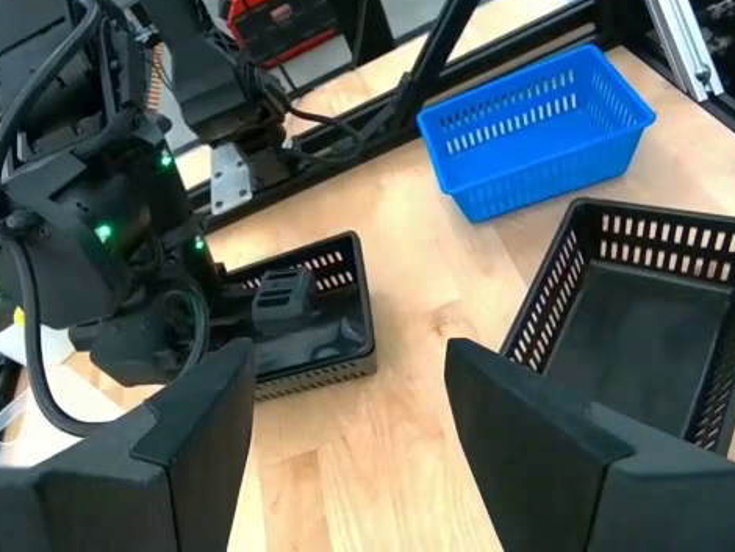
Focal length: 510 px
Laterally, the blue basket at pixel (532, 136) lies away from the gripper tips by 20 cm right.
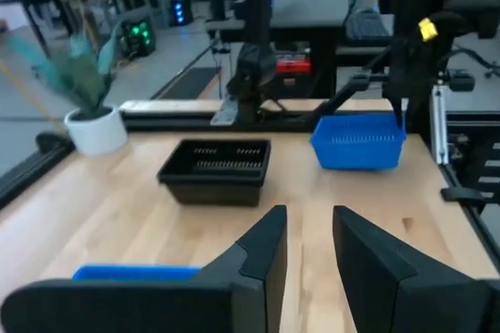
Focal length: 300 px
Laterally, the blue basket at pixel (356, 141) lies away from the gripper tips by 11 cm right.
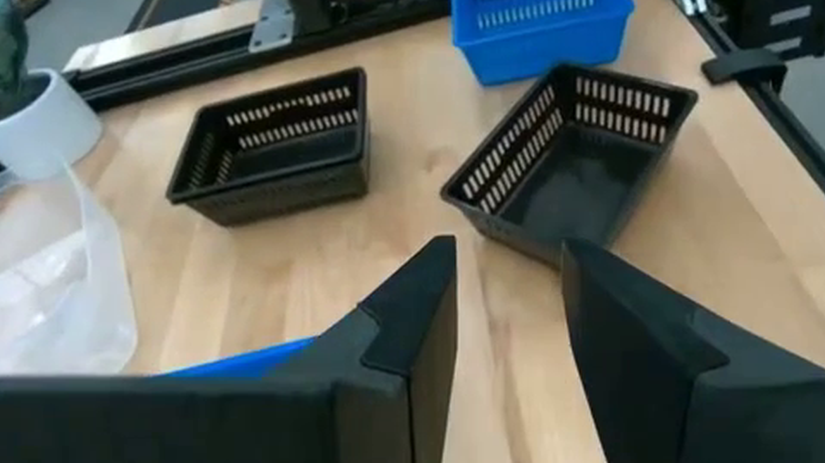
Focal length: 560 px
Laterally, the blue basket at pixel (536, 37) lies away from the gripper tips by 5 cm right.
